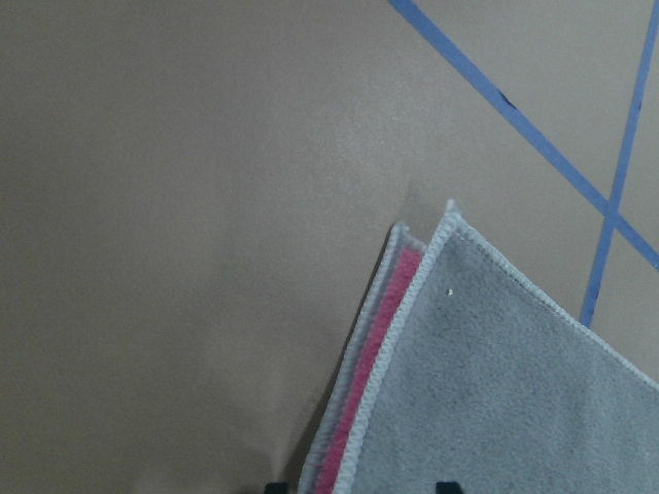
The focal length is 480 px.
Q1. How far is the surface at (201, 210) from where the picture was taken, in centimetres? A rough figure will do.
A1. 15 centimetres

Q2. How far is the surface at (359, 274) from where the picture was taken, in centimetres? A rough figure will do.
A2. 18 centimetres

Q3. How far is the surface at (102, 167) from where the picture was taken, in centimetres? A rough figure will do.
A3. 14 centimetres

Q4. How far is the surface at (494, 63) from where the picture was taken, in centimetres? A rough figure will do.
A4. 23 centimetres

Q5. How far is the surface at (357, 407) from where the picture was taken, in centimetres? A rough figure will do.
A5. 17 centimetres

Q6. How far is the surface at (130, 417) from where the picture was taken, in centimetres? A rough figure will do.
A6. 14 centimetres

